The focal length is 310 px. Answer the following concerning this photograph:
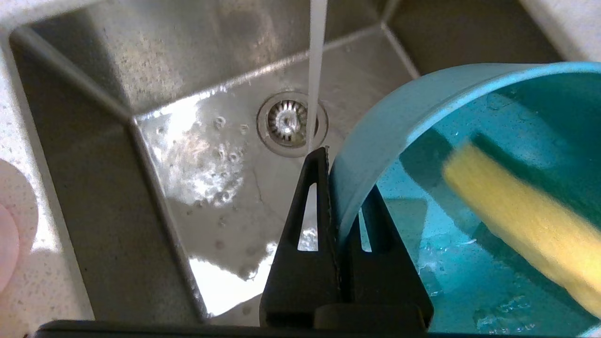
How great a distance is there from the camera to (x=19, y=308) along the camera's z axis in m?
0.220

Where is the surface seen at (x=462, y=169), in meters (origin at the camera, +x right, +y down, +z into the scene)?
(0.076, -0.002, 0.146)

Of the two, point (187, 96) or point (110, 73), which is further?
point (187, 96)

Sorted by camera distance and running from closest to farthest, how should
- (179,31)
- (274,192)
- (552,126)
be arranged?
1. (552,126)
2. (179,31)
3. (274,192)

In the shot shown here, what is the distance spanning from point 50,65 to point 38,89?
5.2 cm

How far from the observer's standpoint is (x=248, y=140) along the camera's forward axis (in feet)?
1.624

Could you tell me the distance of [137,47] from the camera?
0.369 metres

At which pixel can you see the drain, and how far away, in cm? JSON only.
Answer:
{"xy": [290, 123], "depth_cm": 50.7}

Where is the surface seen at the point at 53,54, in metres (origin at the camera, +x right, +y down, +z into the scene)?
(-0.263, -0.127, 0.323)

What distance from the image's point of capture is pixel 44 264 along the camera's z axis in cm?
22.8

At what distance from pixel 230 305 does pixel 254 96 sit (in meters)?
0.323

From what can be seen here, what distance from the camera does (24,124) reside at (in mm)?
255

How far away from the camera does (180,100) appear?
49.5 centimetres

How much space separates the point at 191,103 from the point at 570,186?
48.5 centimetres

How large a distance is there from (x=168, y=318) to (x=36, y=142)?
21.6cm

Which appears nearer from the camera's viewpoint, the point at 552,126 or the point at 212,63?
the point at 552,126

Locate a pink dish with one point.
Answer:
(7, 243)

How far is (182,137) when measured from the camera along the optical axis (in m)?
0.487

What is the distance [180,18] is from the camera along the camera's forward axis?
0.357 m
